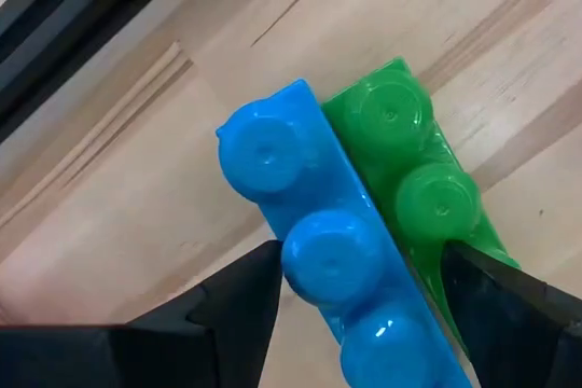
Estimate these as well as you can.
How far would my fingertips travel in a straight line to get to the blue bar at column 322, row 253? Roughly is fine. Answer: 33 millimeters
